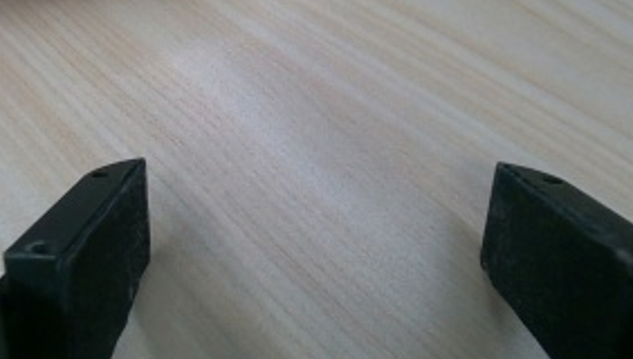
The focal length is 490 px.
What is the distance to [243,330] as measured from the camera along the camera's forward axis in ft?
0.322

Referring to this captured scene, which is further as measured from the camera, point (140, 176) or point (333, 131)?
point (333, 131)

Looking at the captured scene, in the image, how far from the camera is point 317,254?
0.107 meters

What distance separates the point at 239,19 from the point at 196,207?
5.8 centimetres

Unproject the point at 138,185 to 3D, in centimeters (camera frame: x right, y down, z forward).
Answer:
(-3.1, 0.1, 8.2)

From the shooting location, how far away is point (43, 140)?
11.2cm

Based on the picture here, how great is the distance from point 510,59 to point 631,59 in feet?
0.108

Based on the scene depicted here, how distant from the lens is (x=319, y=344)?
99 mm

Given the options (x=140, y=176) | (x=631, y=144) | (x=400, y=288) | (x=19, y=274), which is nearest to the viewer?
(x=19, y=274)

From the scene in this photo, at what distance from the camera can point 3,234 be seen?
4.00 inches

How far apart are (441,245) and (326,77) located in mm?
51

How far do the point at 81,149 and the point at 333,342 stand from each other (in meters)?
0.073

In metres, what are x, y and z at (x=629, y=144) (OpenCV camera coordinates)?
(0.076, -0.009, 0.126)

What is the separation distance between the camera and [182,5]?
13.5 cm

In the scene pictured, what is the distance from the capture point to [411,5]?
0.141m

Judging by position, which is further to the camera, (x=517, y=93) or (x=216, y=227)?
(x=517, y=93)

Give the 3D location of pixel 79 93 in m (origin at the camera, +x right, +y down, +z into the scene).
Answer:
(-0.061, -0.022, 0.119)

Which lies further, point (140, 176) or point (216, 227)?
point (216, 227)

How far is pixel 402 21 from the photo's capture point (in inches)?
5.43

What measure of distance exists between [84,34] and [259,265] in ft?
0.267

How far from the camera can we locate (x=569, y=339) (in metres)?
0.073

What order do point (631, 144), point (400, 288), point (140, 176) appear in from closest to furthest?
point (140, 176)
point (400, 288)
point (631, 144)
